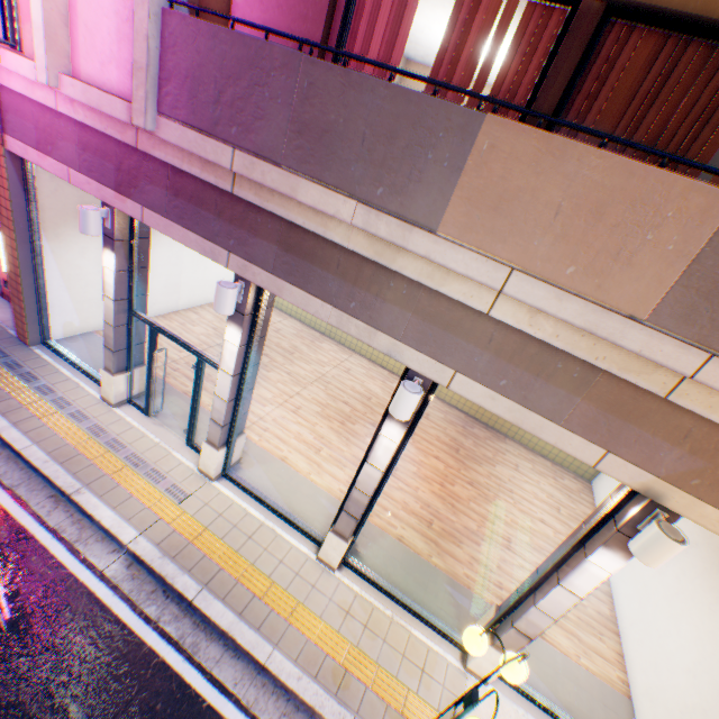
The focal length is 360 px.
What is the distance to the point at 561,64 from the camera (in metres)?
3.93

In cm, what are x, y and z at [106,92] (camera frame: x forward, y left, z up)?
(491, 346, 365)

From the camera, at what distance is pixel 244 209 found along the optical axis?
4.76 metres

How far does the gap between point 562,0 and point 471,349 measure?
3.79m

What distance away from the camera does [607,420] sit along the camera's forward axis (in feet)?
12.2

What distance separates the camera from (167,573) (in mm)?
5512

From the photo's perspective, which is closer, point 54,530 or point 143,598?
point 143,598

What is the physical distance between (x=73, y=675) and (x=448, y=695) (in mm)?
5088

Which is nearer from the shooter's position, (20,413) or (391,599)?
(391,599)

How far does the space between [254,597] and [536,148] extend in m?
6.85

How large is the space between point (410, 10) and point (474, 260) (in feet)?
11.7

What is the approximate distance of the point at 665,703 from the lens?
5586 millimetres

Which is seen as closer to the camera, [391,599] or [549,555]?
[549,555]

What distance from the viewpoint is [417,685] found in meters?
5.36

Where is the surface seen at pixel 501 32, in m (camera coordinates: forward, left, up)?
(4.21, -1.66, 3.83)

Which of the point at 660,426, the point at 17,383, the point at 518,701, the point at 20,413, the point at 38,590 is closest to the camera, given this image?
the point at 660,426

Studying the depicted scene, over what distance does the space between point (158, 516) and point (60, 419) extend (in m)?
3.03

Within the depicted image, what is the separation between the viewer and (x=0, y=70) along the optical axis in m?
5.73

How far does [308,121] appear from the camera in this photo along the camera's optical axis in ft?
12.5

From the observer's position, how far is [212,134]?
14.3ft

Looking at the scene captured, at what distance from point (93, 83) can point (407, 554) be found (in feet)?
30.7

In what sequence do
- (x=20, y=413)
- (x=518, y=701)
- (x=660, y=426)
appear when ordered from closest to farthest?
1. (x=660, y=426)
2. (x=518, y=701)
3. (x=20, y=413)

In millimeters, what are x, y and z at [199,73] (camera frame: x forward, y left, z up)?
(4180, 1861, 3324)
